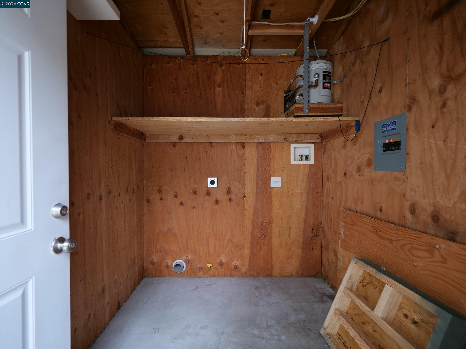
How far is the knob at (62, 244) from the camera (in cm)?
77.2
